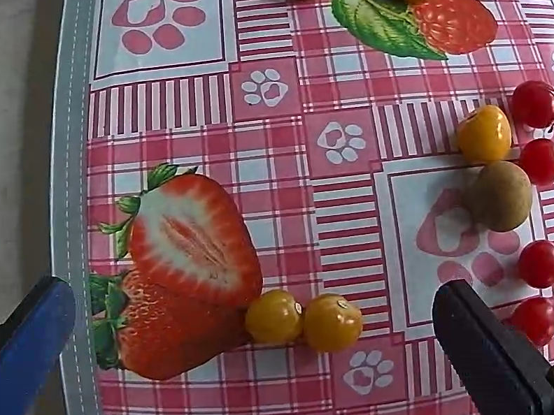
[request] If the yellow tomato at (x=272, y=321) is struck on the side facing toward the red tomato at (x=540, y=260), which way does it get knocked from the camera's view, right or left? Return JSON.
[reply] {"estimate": "left"}
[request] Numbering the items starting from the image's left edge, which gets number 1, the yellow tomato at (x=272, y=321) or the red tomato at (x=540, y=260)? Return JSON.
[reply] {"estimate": "the yellow tomato"}
